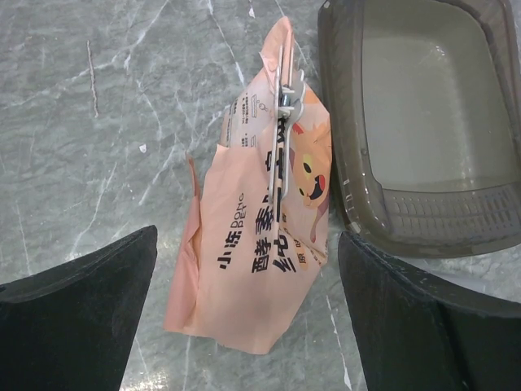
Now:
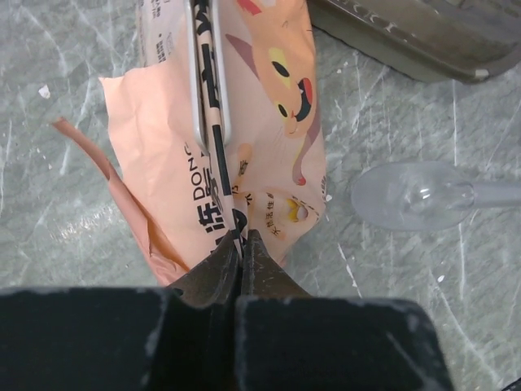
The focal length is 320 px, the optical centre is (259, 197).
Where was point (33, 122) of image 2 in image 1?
[130, 166]
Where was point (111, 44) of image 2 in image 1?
[194, 126]
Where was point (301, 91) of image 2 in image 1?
[316, 182]
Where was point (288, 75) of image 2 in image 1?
[310, 172]
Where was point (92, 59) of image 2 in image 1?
[179, 133]
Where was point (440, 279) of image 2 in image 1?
hidden
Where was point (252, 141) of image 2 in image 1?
[287, 204]
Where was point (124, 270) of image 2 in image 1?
[165, 283]
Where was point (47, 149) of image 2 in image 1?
[134, 186]
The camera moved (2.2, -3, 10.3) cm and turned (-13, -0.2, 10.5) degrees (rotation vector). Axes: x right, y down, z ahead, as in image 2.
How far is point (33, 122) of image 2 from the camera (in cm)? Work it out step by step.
In image 1: (130, 166)
Lens distortion: small
Without the rotation = (130, 166) rotated by (13, 0.2, -10.5) degrees = (116, 116)
Shift in x = 116 − 33 = 83 px
Pixels from centre = 116 − 259 = -143 px
Depth = (focal length × move right − pixels from centre × move ahead) / shift = (320 × 2.2 − (-143) × 10.3) / 83 = (704 − (-1472.9)) / 83 = 2176.9 / 83 = 26.2 cm
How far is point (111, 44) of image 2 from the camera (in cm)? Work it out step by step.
In image 1: (194, 126)
Lens distortion: small
Without the rotation = (194, 126) rotated by (13, 0.2, -10.5) degrees = (171, 59)
Shift in x = 171 − 111 = 60 px
Pixels from centre = 171 − 259 = -88 px
Depth = (focal length × move right − pixels from centre × move ahead) / shift = (320 × 2.2 − (-88) × 10.3) / 60 = (704 − (-906.4)) / 60 = 1610.4 / 60 = 26.8 cm
